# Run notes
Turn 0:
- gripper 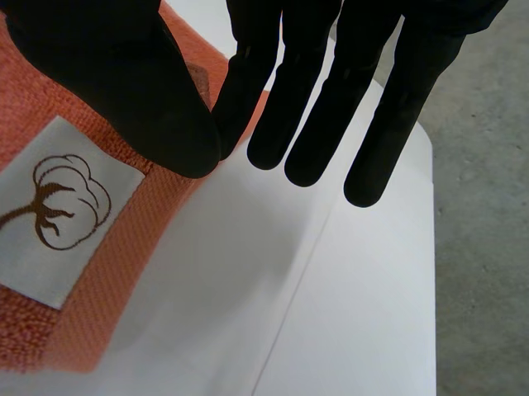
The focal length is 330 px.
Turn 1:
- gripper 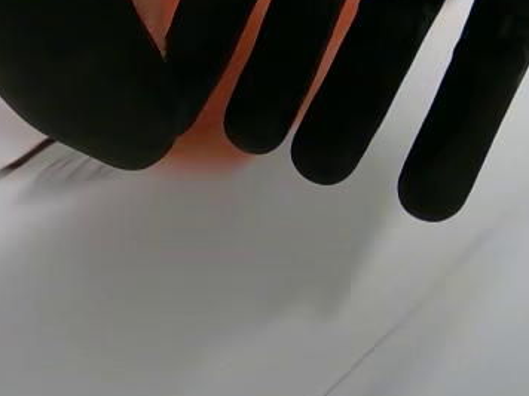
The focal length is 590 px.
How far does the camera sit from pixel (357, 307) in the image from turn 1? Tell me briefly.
Roughly 227 mm.
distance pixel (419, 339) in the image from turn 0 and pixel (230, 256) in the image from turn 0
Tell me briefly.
Around 168 mm.
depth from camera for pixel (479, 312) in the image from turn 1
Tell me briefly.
The camera is 240 mm from pixel (479, 312) in the image from turn 1.
